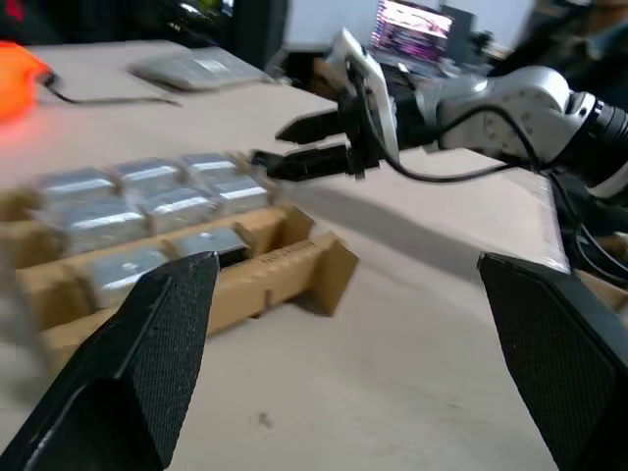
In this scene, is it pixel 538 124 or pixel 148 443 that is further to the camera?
pixel 538 124

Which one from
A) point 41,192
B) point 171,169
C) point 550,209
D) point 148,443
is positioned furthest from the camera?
point 550,209

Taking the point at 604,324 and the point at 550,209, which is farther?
the point at 550,209

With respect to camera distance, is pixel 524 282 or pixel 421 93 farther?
pixel 421 93

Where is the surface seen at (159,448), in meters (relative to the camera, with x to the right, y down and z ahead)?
(-0.026, 0.036, 0.066)

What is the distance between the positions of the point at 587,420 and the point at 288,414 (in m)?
0.16

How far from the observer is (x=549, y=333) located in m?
0.07

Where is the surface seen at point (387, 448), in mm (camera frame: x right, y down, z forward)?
(37, 106, 193)

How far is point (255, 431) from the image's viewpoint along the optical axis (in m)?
0.19

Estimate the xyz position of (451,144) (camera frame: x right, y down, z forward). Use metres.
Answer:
(0.118, -0.080, 0.331)

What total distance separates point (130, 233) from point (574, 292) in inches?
8.62

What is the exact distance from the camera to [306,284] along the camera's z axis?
0.26 m

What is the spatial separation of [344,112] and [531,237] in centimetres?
25.9

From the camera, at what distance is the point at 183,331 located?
3.08 inches

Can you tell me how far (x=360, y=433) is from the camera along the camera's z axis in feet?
0.65

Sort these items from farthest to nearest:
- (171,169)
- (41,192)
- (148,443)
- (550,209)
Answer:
(550,209) > (171,169) > (41,192) > (148,443)

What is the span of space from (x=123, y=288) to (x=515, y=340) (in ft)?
0.56

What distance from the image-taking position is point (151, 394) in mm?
64

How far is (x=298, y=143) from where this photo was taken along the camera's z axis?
348 millimetres

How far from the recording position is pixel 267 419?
7.55 inches

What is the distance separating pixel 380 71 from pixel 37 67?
0.35 metres

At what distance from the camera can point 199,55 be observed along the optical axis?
636 millimetres

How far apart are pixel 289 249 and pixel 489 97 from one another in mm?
200
